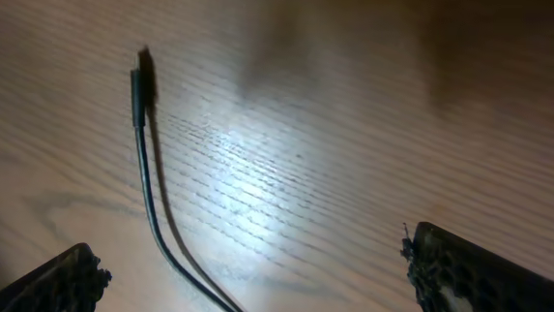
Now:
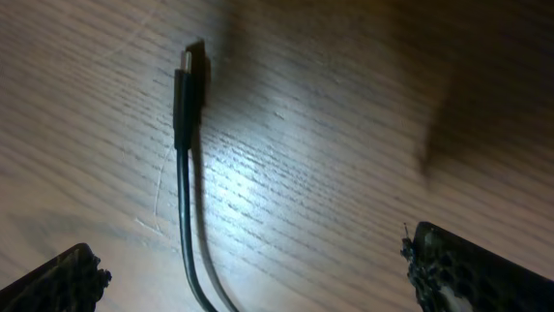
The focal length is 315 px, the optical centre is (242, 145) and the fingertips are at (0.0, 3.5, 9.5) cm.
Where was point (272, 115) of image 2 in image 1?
[200, 98]
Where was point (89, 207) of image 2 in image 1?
[80, 184]
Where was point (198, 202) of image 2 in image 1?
[159, 172]
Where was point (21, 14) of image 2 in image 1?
[25, 38]
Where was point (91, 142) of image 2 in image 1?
[78, 131]
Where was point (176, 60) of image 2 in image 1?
[132, 63]
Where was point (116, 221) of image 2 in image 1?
[101, 194]
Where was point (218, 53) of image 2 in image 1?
[158, 55]
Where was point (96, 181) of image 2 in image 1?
[83, 162]
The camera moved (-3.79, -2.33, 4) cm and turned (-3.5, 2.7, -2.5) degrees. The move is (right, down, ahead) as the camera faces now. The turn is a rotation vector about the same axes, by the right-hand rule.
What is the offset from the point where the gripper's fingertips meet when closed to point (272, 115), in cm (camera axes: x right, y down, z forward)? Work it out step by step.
Same point in image 1: (200, 98)
Lens distortion: small
With the camera's turn undone = (200, 98) rotated by (3.5, -2.7, 2.5) degrees = (187, 76)
Shift in x = 187 - 272 = -85 px
Pixels from centre = 187 - 242 = -55 px
Depth = (focal length × move right - pixels from centre × move ahead) / shift = (315 × (-3.79) - (-55) × 4) / (-85) = (-1193.85 - (-220)) / (-85) = -973.85 / (-85) = 11.5 cm
Right of the camera = (x - centre x) × depth / focal length = (272 - 242) × 11.5 / 315 = 1.1 cm
Down from the camera = (y - centre y) × depth / focal length = (115 - 145) × 11.5 / 315 = -1.1 cm
Offset = (right, down, depth) - fingertips = (1.1, -1.1, 11.5) - (0.0, 3.5, 9.5) = (1.1, -4.6, 2.0) cm
Between the fingers? no
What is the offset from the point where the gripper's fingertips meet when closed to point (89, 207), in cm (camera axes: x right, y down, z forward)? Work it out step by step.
Same point in image 1: (80, 184)
Lens distortion: small
With the camera's turn undone = (80, 184) rotated by (3.5, -2.7, 2.5) degrees = (60, 158)
Shift in y = 158 - 207 = -49 px
Pixels from centre = 158 - 145 = 13 px
Depth = (focal length × move down - pixels from centre × move ahead) / shift = (315 × (-2.33) - 13 × 4) / (-49) = (-733.95 - 52) / (-49) = -785.95 / (-49) = 16.0 cm
Right of the camera = (x - centre x) × depth / focal length = (89 - 242) × 16.0 / 315 = -7.8 cm
Down from the camera = (y - centre y) × depth / focal length = (207 - 145) × 16.0 / 315 = 3.1 cm
Offset = (right, down, depth) - fingertips = (-7.8, 3.1, 16.0) - (0.0, 3.5, 9.5) = (-7.8, -0.4, 6.5) cm
Between the fingers? no
